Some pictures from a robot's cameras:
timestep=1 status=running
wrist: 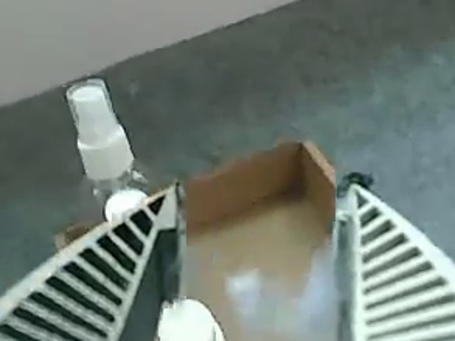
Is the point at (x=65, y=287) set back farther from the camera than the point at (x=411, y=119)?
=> No
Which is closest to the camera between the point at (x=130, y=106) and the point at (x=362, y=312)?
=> point at (x=362, y=312)
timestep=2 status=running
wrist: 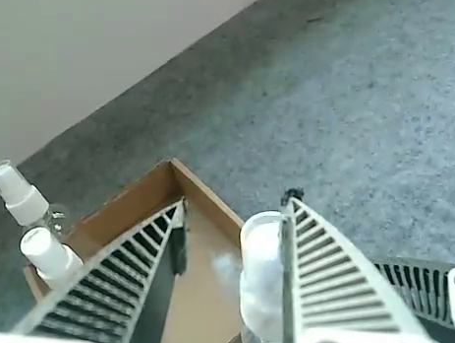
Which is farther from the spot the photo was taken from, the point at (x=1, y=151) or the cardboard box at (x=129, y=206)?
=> point at (x=1, y=151)
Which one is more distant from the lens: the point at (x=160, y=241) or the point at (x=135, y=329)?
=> point at (x=160, y=241)
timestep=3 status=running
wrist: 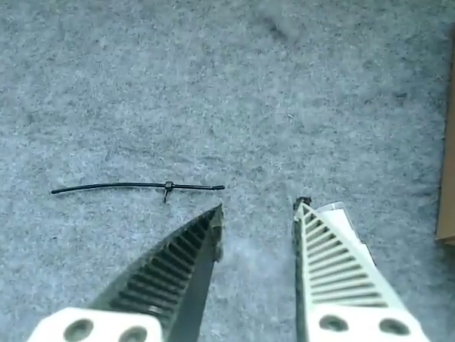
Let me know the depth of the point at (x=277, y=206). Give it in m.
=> 0.201
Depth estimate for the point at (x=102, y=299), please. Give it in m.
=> 0.087
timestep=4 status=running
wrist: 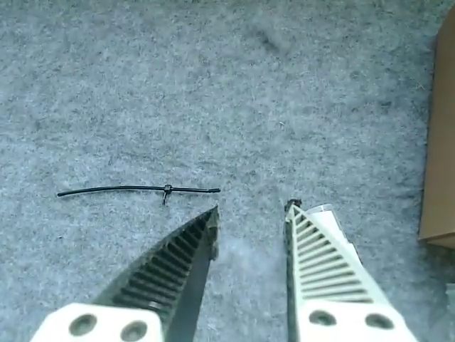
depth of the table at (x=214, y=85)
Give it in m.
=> 0.233
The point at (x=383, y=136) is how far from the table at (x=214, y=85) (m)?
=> 0.120
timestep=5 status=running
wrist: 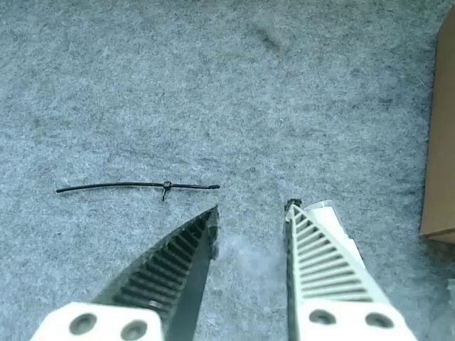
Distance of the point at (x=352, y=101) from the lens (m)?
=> 0.216
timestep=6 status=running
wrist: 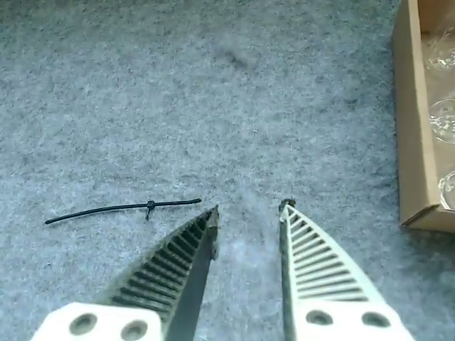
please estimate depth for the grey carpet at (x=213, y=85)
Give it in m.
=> 0.249
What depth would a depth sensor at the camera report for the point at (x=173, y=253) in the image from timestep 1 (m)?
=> 0.125
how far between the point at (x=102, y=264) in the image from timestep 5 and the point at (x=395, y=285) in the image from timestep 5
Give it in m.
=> 0.172
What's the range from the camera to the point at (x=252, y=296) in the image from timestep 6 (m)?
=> 0.185
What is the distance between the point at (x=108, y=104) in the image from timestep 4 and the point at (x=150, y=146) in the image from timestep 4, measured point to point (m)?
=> 0.050
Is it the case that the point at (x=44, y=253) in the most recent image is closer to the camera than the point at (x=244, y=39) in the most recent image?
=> Yes
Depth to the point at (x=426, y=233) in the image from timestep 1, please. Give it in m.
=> 0.411
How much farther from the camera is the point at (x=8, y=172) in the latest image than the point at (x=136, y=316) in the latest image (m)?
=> 0.171
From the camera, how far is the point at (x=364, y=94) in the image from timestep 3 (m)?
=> 0.216
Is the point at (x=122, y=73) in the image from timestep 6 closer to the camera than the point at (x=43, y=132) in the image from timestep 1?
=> Yes
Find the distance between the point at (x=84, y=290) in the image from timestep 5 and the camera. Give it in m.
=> 0.196
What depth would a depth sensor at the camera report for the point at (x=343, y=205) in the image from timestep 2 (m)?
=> 0.378
